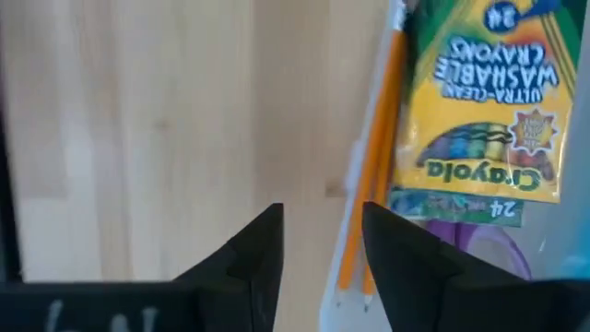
Hand cam up/down from the gripper's centerline for the yellow-green crayon box at (x=482, y=141) ... Up
the purple scissors handle at (x=457, y=234) offset from fingertips ... Right by 8.5 centimetres, then down by 4.2 centimetres, then forward by 5.3 centimetres
camera depth of the yellow-green crayon box at (x=482, y=141) ... 13.8 centimetres
required lateral move for the yellow-green crayon box at (x=482, y=141) ... Right
